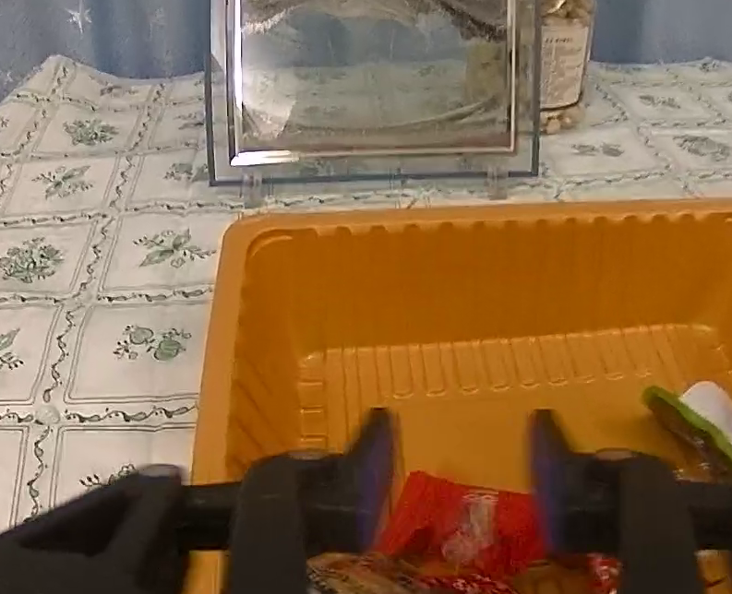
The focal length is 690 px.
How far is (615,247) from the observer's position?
12.27 inches

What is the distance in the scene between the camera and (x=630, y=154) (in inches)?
18.93

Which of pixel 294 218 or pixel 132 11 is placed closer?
pixel 294 218

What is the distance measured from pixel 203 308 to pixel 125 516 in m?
0.278

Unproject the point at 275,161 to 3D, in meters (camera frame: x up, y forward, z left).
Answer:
(0.086, 0.434, 0.059)

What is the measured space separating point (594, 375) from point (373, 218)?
0.130 metres

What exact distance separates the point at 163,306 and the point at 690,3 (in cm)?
60.8

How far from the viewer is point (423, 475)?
27.5 cm

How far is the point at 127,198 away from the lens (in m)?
0.445

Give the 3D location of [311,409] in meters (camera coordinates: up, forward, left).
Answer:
(-0.051, 0.310, 0.025)

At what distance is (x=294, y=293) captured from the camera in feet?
1.034

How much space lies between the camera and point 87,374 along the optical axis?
324 millimetres

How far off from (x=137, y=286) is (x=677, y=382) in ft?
0.958

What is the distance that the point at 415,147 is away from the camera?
1.429 feet

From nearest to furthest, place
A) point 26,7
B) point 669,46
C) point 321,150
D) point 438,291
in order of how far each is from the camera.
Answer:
point 438,291
point 321,150
point 26,7
point 669,46

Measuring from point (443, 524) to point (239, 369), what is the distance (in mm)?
93

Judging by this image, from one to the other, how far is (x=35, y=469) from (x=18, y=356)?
2.94 inches

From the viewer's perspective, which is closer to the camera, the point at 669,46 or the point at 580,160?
the point at 580,160

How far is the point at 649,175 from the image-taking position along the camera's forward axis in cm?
45.6

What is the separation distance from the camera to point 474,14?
0.408 meters

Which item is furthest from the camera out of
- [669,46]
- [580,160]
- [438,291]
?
[669,46]

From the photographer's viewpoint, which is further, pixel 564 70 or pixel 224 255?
pixel 564 70

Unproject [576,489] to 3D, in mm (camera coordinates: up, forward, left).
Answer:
(-29, 96, -30)
